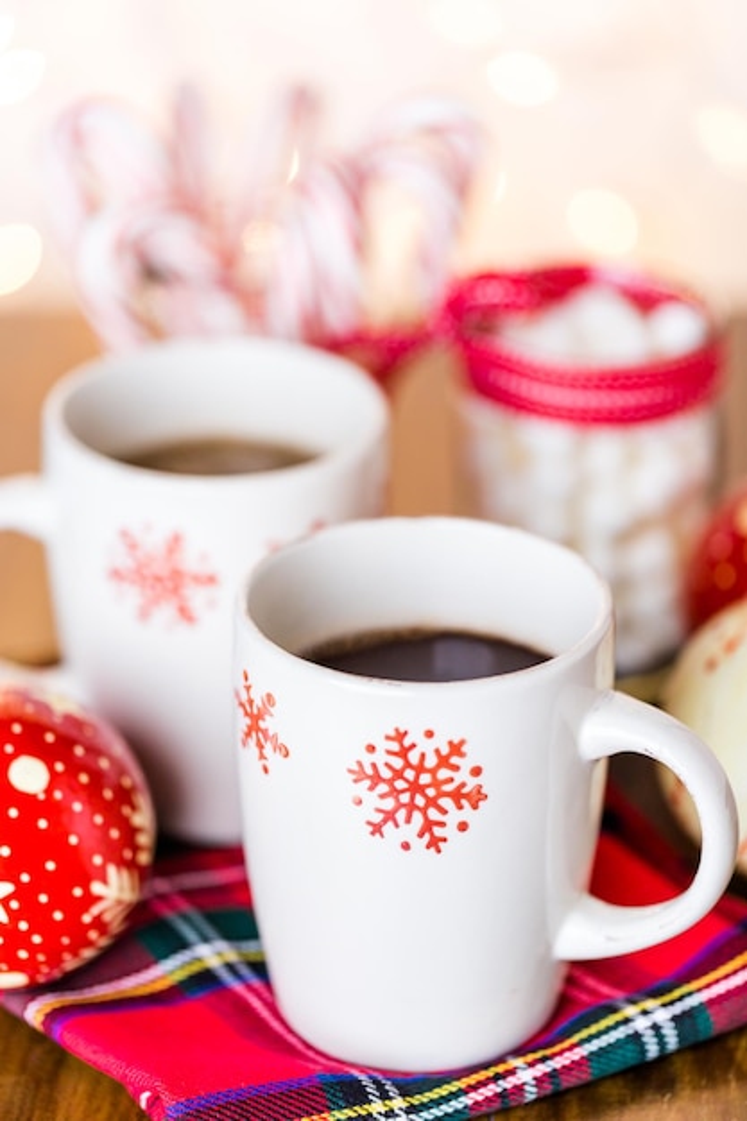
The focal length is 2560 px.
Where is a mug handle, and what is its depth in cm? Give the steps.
Pixel: (715, 831)
Edge pixels: (636, 949), (665, 713)
Size in pixels = √((665 - 636)² + (949 - 713)²) = 238 px
Actual size ≈ 5.3 cm
Distance from the camera = focal length × actual size / size in pixels = 2560 × 5.3 / 238 = 57.0 cm
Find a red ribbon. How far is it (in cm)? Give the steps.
Pixel: (550, 376)
Edge pixels: (339, 341), (719, 373)
Size in pixels = √((719 - 339)² + (373 - 341)²) = 381 px
Actual size ≈ 11.0 cm
Distance from the camera = focal length × actual size / size in pixels = 2560 × 11.0 / 381 = 73.9 cm
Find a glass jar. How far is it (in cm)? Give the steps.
Pixel: (593, 427)
Edge pixels: (536, 269), (672, 652)
Size in pixels = √((672 - 536)² + (652 - 269)²) = 406 px
Actual size ≈ 11.9 cm
Distance from the camera = focal length × actual size / size in pixels = 2560 × 11.9 / 406 = 75.0 cm
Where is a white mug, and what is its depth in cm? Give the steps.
Pixel: (439, 792)
Edge pixels: (423, 518), (455, 1066)
Size in pixels = √((455 - 423)² + (1066 - 518)²) = 549 px
Actual size ≈ 12.4 cm
Distance from the camera = focal length × actual size / size in pixels = 2560 × 12.4 / 549 = 57.8 cm
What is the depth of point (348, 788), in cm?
56.6
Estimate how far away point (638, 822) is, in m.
0.675
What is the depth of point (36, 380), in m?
0.908
